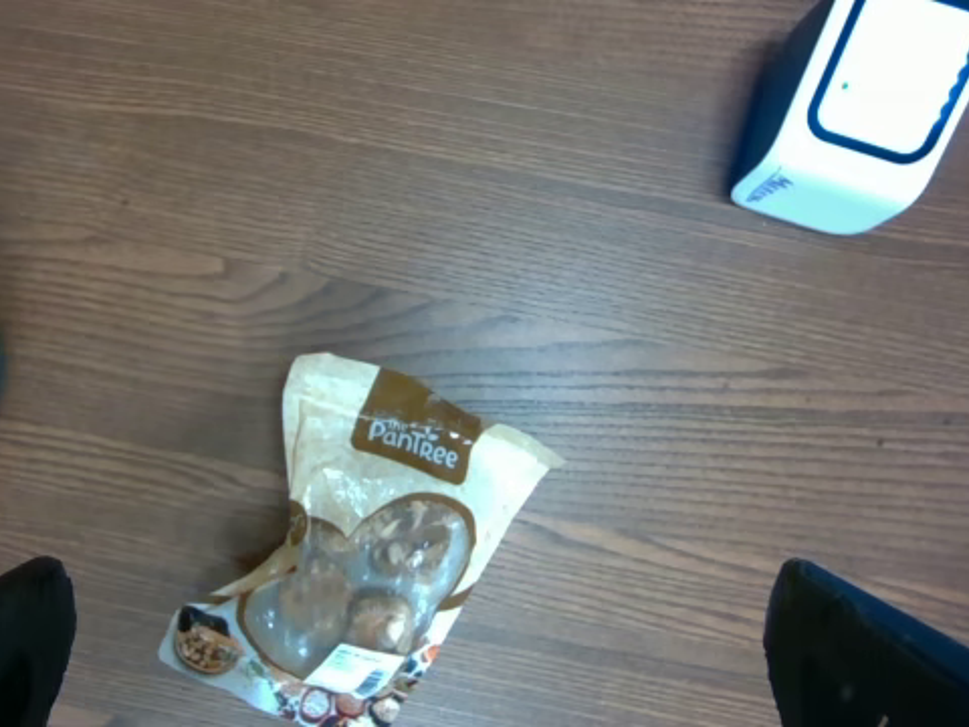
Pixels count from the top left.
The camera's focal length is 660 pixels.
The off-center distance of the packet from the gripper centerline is 0.049 metres left.
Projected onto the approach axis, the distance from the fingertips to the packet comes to 0.172 metres.
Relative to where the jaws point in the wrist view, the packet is 0.203 metres down.
